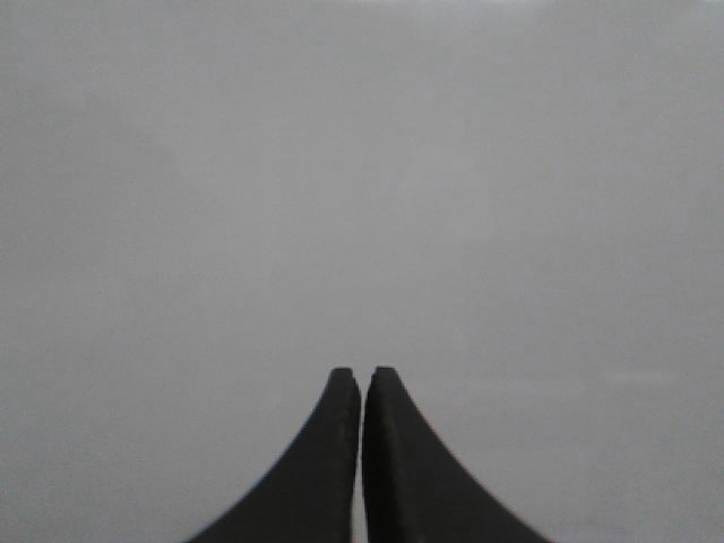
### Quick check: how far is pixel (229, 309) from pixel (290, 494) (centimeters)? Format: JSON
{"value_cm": 20.1}

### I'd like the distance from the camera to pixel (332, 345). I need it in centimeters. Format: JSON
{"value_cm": 26.4}

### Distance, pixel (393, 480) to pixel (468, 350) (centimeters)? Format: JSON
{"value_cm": 19.8}

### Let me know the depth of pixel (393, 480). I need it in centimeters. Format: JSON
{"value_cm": 7.4}

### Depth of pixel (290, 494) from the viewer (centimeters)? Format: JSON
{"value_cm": 6.9}

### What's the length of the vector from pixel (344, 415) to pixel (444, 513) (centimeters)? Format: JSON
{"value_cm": 2.7}

